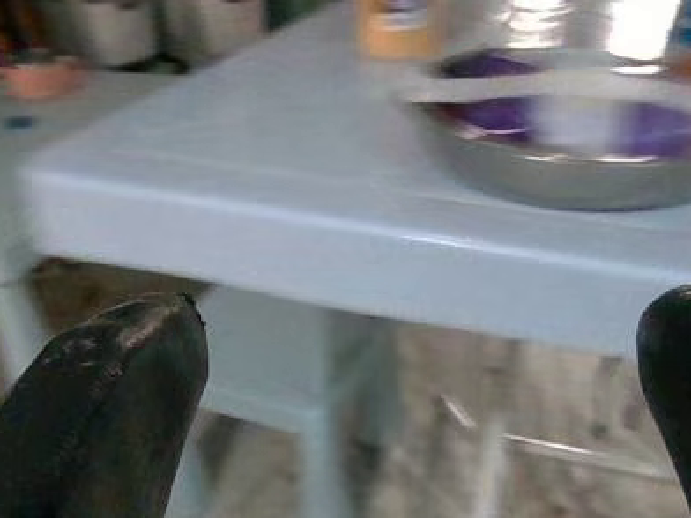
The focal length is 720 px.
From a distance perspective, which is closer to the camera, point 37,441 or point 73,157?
point 37,441

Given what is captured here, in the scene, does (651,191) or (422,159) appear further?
(422,159)

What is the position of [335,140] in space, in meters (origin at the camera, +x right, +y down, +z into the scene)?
(-0.004, -0.061, 0.374)

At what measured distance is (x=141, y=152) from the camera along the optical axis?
362 mm

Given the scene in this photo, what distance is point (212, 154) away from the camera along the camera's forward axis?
35.9 centimetres

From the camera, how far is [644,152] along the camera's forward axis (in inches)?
11.73

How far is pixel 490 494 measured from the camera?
2.550ft

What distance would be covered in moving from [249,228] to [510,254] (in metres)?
0.11

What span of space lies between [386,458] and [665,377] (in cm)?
104.9

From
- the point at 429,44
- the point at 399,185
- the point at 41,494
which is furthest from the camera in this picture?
the point at 429,44

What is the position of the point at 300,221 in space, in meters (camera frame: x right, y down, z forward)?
(-0.018, -0.015, 0.297)

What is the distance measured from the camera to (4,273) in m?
0.86

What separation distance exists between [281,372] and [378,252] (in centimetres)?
62.9

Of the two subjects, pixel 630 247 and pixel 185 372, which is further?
pixel 630 247

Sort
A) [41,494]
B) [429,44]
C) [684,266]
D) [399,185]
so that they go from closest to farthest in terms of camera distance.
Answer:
[41,494], [684,266], [399,185], [429,44]

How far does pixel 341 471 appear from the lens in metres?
0.89

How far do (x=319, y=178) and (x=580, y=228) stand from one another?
117mm

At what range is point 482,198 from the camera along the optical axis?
12.20 inches

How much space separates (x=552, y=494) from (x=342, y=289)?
0.86 meters

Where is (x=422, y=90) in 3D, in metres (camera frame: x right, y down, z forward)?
(0.038, -0.082, 0.354)

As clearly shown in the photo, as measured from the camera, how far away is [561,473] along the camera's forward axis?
1072 mm

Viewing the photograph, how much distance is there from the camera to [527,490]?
3.429 ft

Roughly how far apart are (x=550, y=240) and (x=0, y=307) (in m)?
0.78
